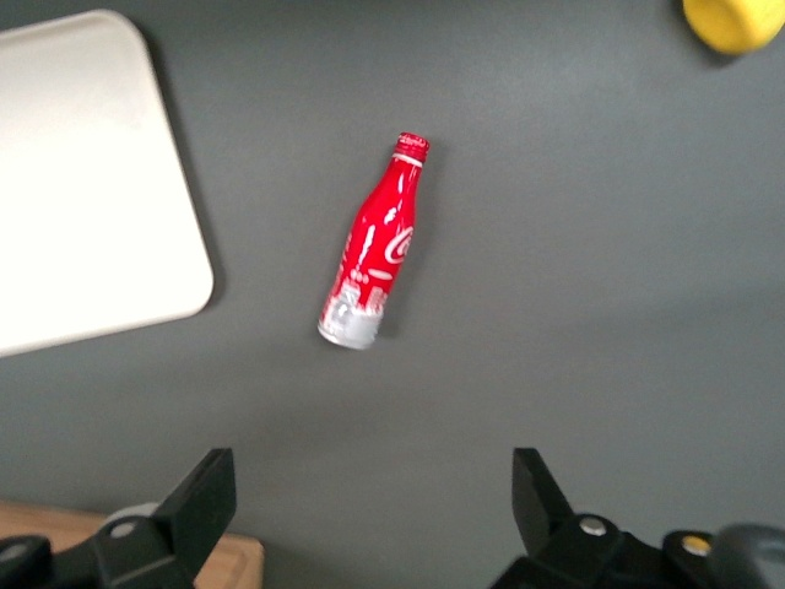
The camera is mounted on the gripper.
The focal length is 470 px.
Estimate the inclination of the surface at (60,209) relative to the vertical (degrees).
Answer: 90 degrees
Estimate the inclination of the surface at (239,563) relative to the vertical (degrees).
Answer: 1 degree
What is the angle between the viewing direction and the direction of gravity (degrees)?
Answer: 12 degrees
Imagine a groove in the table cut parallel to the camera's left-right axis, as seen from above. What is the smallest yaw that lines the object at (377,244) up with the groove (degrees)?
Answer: 70 degrees
